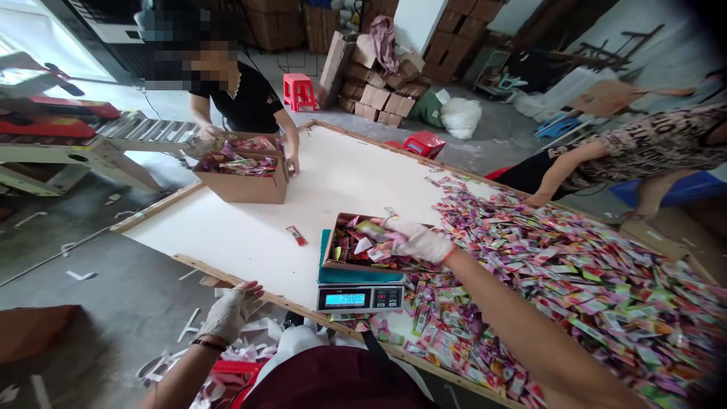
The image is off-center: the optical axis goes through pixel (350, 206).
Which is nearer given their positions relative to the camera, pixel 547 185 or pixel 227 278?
pixel 227 278

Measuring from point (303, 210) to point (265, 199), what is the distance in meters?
0.163

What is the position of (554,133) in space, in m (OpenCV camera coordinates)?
(3.549, -1.684, 3.111)

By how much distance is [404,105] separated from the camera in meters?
2.197

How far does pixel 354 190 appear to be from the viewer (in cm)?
94.7

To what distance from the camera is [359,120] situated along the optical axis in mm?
2441

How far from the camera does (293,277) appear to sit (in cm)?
61.6

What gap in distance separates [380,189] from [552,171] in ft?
2.731

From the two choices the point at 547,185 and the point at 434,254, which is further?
the point at 547,185

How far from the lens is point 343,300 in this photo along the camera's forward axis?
535 millimetres

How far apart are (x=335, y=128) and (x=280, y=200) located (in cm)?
83.8

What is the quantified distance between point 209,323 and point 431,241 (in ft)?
1.388

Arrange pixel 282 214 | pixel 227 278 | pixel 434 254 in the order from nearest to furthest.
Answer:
pixel 434 254, pixel 227 278, pixel 282 214

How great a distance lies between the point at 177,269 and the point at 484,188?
2.071m

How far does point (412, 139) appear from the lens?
1663 millimetres

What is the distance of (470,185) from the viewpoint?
3.618ft

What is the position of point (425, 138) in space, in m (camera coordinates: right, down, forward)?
(0.673, -0.824, 1.639)

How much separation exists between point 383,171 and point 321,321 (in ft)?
3.101

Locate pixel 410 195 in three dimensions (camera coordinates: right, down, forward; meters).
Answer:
(0.320, -0.071, 0.975)

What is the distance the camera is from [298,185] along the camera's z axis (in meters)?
0.860

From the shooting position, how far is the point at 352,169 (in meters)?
1.039

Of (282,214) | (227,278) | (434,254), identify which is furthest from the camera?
(282,214)
